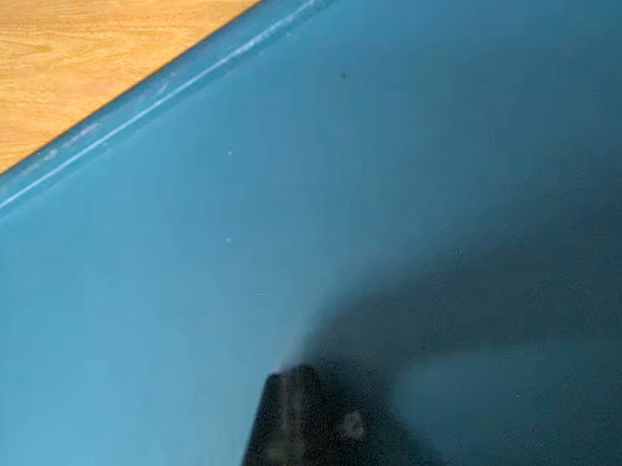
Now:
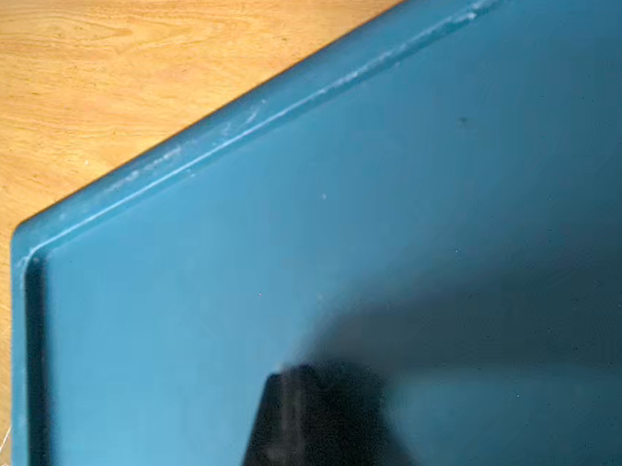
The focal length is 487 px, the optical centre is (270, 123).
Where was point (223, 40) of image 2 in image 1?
[147, 51]
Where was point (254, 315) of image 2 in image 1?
[170, 272]
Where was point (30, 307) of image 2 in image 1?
out of view
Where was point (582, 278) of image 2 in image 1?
moved
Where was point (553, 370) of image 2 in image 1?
moved
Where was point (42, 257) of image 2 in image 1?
out of view
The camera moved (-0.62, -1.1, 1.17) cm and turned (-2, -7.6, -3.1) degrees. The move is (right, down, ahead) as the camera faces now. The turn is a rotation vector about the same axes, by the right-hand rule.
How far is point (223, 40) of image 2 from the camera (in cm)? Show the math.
Match in image 1: (147, 51)
Lens distortion: small
Corrected for the turn = (147, 51) rotated by (2, 7.6, 3.1) degrees = (218, 31)
Disparity in y = 31 - 40 = -9 px, too small to triangulate
Depth by eye ≈ 44.1 cm
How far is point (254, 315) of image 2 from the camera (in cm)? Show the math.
Match in image 1: (170, 272)
Lens distortion: small, but non-square pixels can throw off triangulation
Depth by eye ≈ 10.4 cm
